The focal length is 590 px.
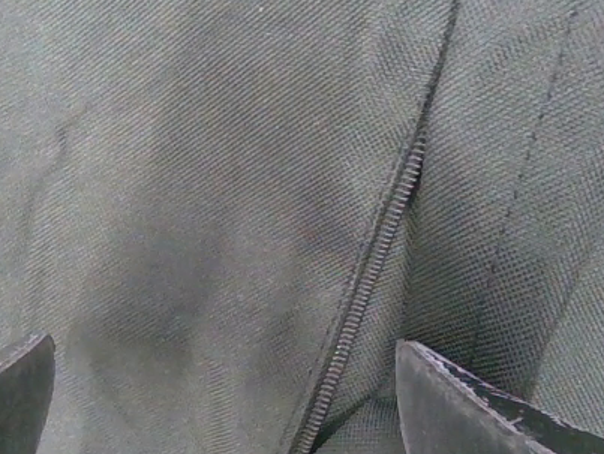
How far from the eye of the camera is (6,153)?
15.9 centimetres

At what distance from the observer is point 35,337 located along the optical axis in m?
0.13

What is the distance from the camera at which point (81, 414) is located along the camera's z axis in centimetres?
16.5

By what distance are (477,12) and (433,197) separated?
0.04 metres

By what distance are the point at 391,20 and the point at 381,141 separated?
27 millimetres

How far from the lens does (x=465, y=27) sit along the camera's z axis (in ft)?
0.43

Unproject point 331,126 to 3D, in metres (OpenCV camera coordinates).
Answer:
(0.007, -0.024, 0.141)

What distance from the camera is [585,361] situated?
0.464 ft

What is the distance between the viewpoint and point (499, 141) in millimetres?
130

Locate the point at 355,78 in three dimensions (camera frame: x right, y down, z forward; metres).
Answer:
(0.012, -0.034, 0.138)

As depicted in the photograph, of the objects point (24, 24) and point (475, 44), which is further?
point (24, 24)

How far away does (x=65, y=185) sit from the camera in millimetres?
157

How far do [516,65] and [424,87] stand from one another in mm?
19

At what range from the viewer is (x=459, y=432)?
105 millimetres

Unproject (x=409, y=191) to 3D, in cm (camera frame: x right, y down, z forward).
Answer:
(2.5, -0.8, 13.8)

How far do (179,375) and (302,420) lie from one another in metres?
0.04

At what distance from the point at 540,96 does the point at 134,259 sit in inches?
4.15

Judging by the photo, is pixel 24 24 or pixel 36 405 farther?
pixel 24 24

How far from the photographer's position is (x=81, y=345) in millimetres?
162
